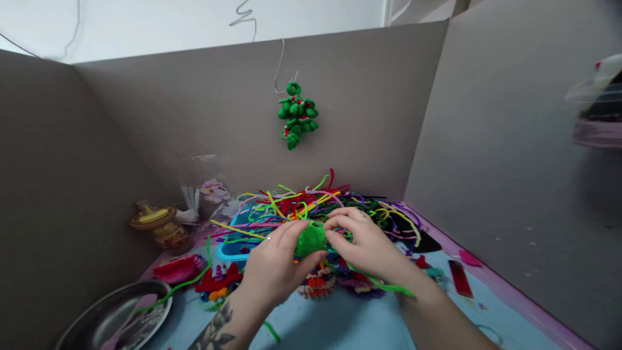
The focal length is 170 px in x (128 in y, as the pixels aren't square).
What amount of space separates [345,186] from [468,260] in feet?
1.128

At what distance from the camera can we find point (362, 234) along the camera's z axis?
0.221m

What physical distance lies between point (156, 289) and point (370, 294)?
0.482 meters

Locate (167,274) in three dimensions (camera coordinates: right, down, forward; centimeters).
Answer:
(-29.2, 27.0, 31.9)

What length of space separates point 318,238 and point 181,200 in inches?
19.46

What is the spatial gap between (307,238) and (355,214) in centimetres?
8.7

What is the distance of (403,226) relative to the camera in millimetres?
493

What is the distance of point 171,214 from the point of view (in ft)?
1.311

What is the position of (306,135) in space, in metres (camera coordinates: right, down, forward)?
(-0.017, -0.161, 0.533)

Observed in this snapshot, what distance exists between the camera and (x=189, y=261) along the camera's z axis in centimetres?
34.8

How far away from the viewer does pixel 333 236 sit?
24.4 cm

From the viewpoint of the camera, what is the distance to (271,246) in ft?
0.698

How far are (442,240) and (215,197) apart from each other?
2.142 ft

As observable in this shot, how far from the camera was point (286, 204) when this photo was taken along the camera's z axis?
0.468 meters

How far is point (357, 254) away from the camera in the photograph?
8.00 inches

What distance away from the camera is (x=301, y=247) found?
0.242 meters

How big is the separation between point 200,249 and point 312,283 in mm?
354

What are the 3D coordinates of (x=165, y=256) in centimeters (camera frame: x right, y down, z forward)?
(-39.9, 29.9, 42.9)
